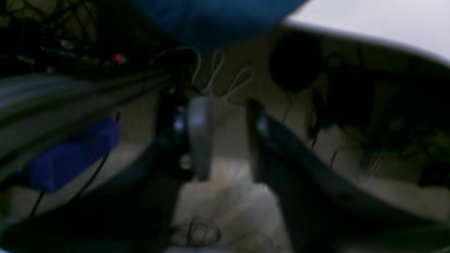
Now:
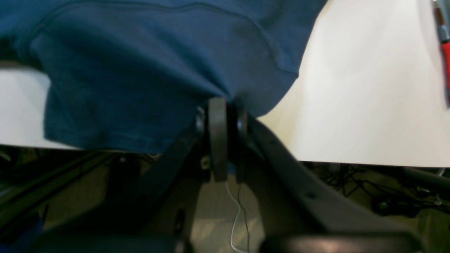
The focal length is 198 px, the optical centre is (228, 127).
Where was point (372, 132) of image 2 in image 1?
out of view
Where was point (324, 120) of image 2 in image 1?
out of view
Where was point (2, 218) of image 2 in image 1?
[84, 110]
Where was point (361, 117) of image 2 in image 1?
out of view
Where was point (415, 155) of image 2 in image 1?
out of view
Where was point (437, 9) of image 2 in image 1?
out of view
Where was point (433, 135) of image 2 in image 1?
out of view
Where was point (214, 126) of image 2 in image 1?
moved
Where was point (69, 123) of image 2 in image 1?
out of view
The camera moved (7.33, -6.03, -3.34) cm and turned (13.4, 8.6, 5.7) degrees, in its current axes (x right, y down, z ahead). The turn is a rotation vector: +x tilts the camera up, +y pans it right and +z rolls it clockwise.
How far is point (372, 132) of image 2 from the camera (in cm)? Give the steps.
Match in image 1: out of view, so can't triangulate
Depth ≈ 22.3 cm
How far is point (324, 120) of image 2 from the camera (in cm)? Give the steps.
Match in image 1: out of view, so can't triangulate
Depth ≈ 20.7 cm
